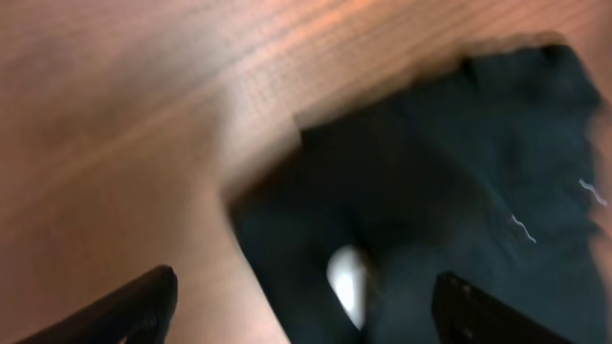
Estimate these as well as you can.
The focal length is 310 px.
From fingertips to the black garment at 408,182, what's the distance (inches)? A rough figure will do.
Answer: 5 in
